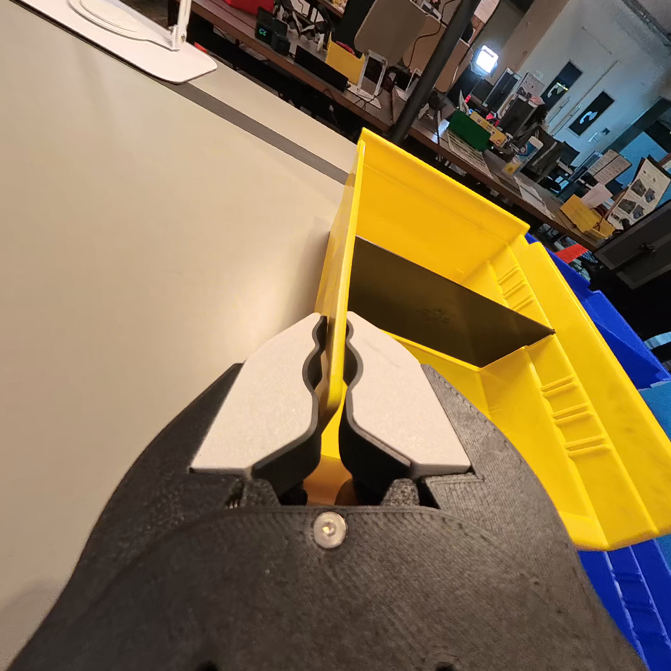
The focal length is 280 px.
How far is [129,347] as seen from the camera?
168 millimetres

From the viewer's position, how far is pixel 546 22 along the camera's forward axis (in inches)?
194.75

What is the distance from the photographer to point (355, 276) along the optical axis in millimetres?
219

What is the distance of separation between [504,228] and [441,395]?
0.318 meters

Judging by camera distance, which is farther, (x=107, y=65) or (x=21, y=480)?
(x=107, y=65)

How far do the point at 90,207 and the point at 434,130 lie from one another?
6.142ft

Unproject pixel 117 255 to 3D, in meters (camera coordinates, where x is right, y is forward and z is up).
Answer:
(-0.152, 0.197, 0.056)

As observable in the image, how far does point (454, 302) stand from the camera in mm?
233

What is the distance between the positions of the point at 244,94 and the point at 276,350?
20.65 inches

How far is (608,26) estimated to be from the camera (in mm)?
4906

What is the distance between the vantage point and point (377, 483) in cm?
7.1

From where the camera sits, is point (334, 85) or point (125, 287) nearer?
point (125, 287)

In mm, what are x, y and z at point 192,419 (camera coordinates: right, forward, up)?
(-38, 75, -22)

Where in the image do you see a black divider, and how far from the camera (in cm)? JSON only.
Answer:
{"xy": [435, 312], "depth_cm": 24.3}

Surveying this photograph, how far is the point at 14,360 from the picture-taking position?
0.141m

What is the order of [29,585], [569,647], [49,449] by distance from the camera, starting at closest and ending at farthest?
[569,647] → [29,585] → [49,449]

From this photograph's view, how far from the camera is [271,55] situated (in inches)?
48.39

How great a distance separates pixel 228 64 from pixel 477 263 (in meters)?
2.109

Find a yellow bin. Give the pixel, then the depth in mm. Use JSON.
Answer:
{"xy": [453, 225], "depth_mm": 321}
